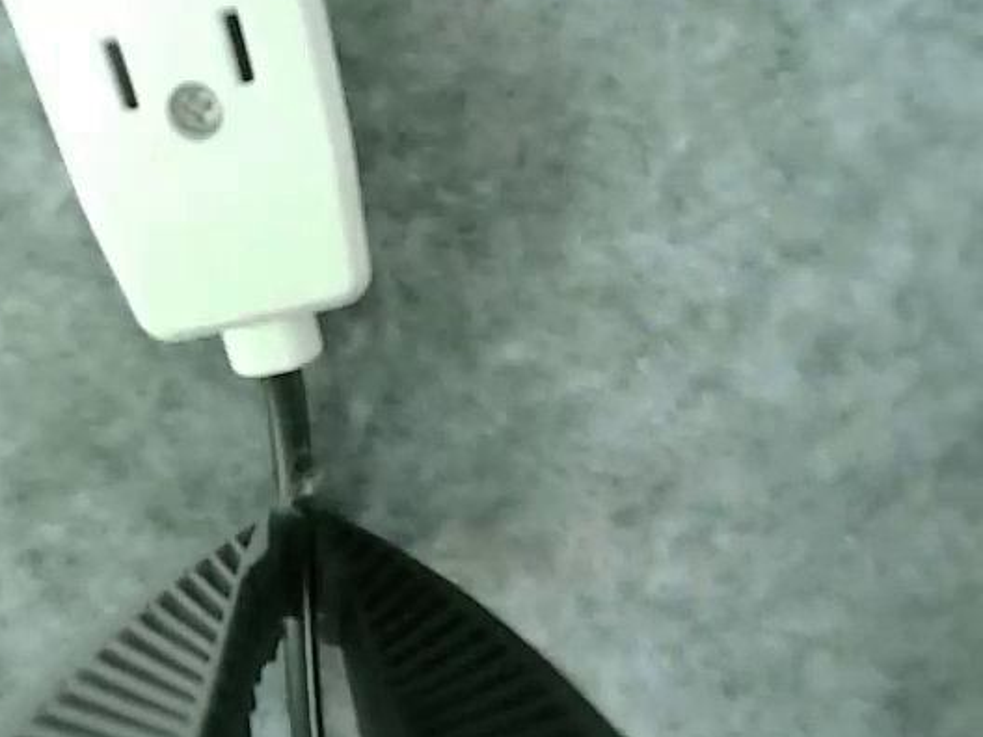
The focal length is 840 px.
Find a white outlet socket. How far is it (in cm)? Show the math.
Pixel: (194, 131)
Endpoints: (72, 175), (347, 119)
Span in the image = sqrt((347 - 72)^2 + (175 - 119)^2) = 281 px
True span: about 2.9 cm
Depth = focal length * true span / span in the image = 840 * 2.9 / 281 = 8.7 cm
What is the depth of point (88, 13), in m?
0.080
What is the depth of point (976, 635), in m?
0.130
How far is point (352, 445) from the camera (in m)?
0.119
